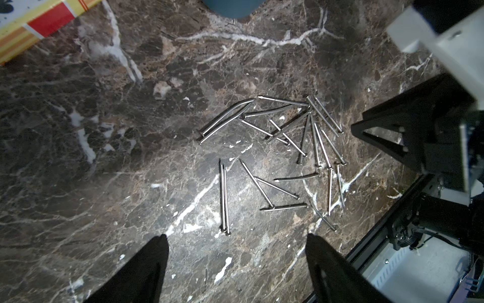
<question>How far do the fingertips need to slide left or right to match up with the nail located at (x=295, y=196) (centimeters)? Answer in JSON. Count right as positive.</question>
<answer>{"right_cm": 7.6}</answer>
<question>If the end effector travels 6.3cm straight along where it's pointed, does it stop short of the nail located at (x=295, y=196)? Answer in JSON.</question>
<answer>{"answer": true}</answer>
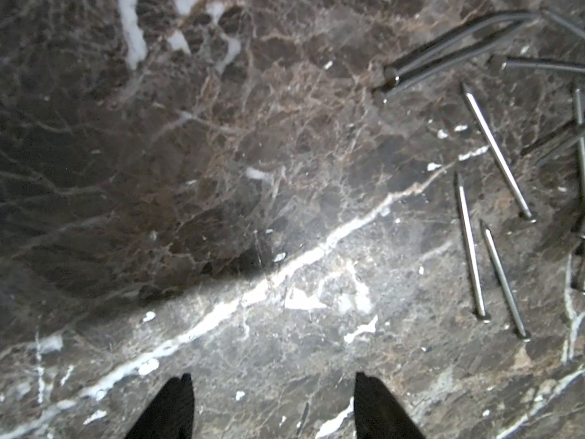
<question>How far do the fingertips need to slide left or right to match up with the nail located at (x=527, y=215) (centimeters)? Answer in JSON. Count right as positive.</question>
<answer>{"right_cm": 12.2}</answer>
<question>If the end effector travels 10cm straight along where it's pointed, does it stop short of the nail located at (x=527, y=215)? Answer in JSON.</question>
<answer>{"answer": false}</answer>
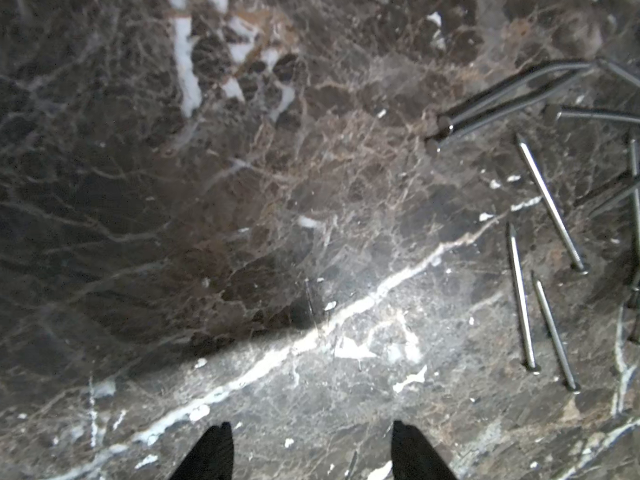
<question>How far do the fingertips need to slide left or right to match up with the nail located at (x=521, y=141) (centimeters)? Answer in JSON. Count right as positive.</question>
<answer>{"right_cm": 8.5}</answer>
<question>If the end effector travels 15cm straight along where it's pointed, does it stop short of the nail located at (x=521, y=141)? Answer in JSON.</question>
<answer>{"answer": false}</answer>
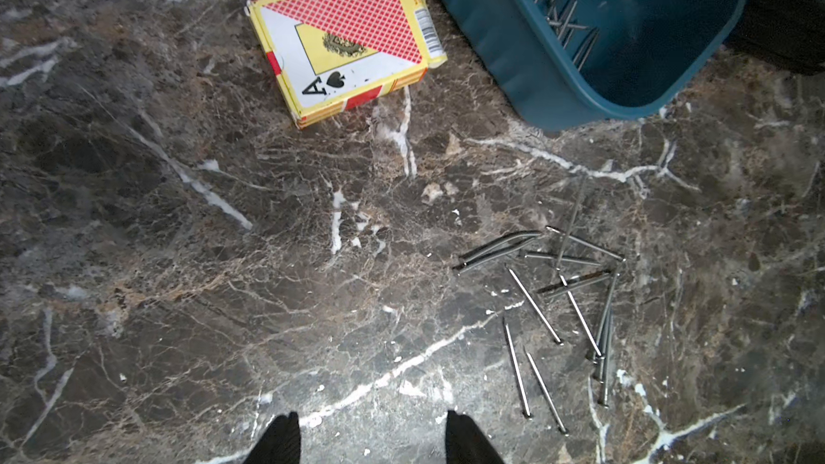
<question>How far do the fingertips need to slide left or right to match up with the nail located at (x=531, y=301) (centimeters)? Answer in JSON. Count right as positive.</question>
<answer>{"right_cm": 12.1}</answer>
<question>If the end effector travels 7.4cm straight along where it's pointed, does it stop short of the box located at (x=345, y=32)? Answer in JSON.</question>
<answer>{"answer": true}</answer>
